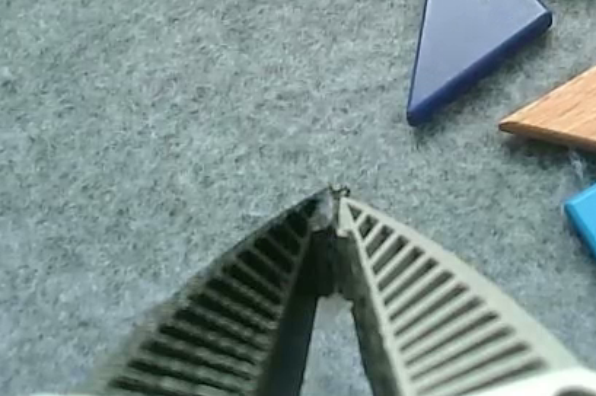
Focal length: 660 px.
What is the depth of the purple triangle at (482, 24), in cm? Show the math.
Real size ≈ 3.1 cm
Endpoints: (422, 14), (540, 34)
Size in pixels = √((540 − 422)² + (34 − 14)²) = 120 px
Distance from the camera = focal length × real size ÷ size in pixels = 660 × 3.1 ÷ 120 = 17.1 cm
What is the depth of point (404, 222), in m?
0.167
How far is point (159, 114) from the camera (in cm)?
19.8
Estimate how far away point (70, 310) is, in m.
0.184
